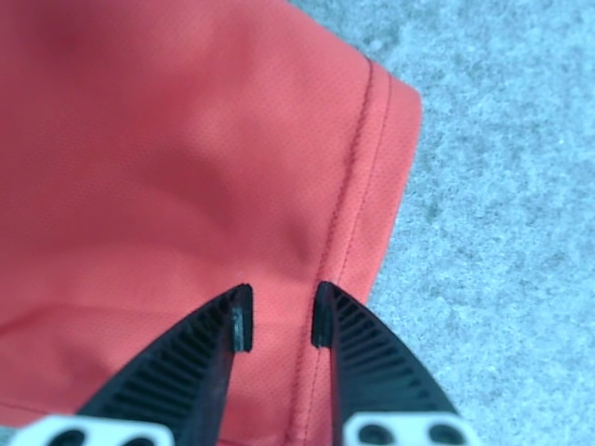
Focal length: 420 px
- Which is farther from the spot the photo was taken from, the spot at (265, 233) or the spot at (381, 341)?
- The spot at (265, 233).
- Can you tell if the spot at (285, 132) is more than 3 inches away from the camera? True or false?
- True.
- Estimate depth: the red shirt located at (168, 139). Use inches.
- ~5.4 inches.
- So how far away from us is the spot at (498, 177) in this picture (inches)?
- ~5.9 inches.
